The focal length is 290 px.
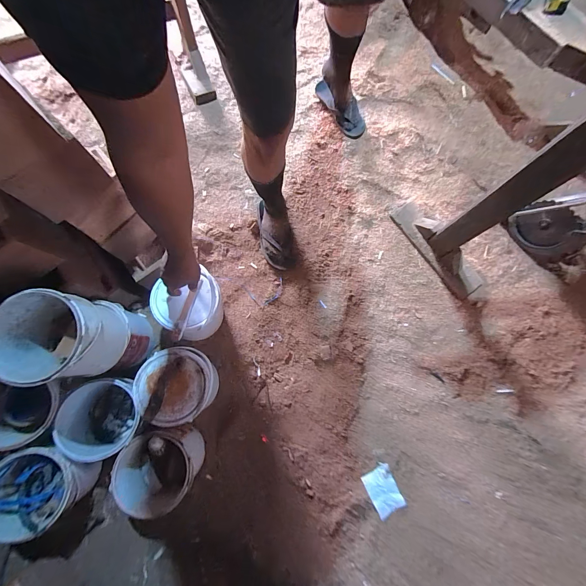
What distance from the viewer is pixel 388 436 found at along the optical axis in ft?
2.968

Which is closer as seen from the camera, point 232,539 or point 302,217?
point 232,539

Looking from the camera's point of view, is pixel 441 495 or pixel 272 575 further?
pixel 441 495

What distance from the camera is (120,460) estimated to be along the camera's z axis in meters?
0.680

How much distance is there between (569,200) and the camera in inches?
36.55

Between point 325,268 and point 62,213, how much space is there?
0.749m

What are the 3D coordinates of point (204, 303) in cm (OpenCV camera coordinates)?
(-24.0, 2.8, 77.6)

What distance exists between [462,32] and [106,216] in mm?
1580

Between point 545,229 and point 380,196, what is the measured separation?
575 mm

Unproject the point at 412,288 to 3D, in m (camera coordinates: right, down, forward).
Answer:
(0.431, -0.015, 1.031)

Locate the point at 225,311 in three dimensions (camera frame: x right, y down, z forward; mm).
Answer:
(-231, 62, 981)

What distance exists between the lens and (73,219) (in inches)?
24.05

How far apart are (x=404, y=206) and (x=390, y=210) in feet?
0.202

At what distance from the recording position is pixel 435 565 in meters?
0.803

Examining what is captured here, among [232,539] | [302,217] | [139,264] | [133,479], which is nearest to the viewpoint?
[133,479]

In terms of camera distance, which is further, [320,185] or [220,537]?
[320,185]

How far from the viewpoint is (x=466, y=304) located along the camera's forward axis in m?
1.012

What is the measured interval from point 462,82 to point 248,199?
1001 mm

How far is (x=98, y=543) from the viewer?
0.750 metres

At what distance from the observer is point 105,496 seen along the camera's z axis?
0.775 meters

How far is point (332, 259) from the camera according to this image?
1048 mm

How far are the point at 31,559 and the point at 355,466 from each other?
2.915ft

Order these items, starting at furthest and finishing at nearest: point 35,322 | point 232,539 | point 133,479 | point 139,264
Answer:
point 139,264 → point 232,539 → point 133,479 → point 35,322
